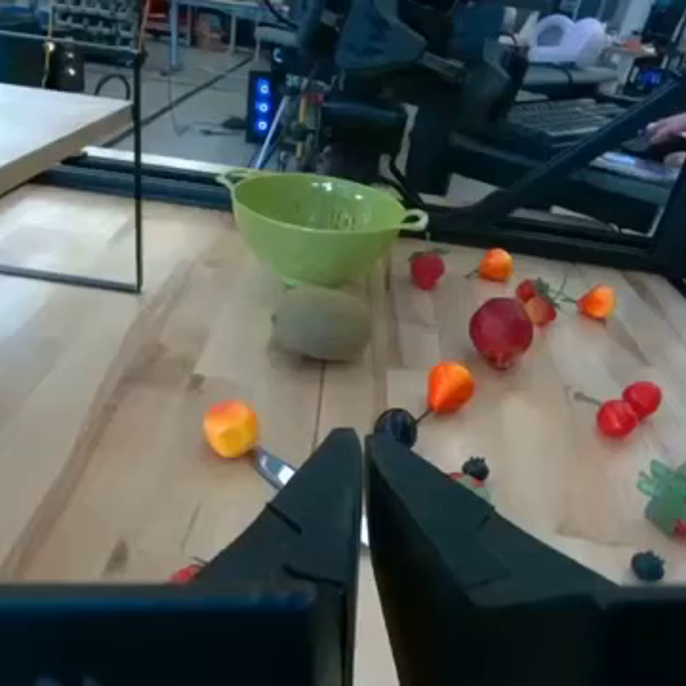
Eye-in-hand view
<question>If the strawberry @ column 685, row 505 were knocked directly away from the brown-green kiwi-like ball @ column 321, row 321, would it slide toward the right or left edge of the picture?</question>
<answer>right</answer>
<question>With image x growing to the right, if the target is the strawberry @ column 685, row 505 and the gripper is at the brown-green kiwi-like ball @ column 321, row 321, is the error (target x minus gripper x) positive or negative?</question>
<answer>positive</answer>
